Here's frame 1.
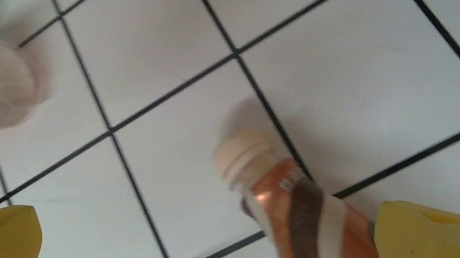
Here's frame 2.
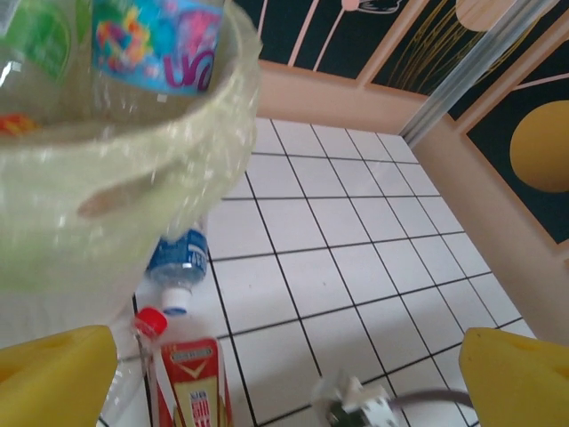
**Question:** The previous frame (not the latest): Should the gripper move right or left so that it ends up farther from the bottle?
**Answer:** Left.

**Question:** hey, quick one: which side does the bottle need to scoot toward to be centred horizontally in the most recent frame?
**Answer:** Right.

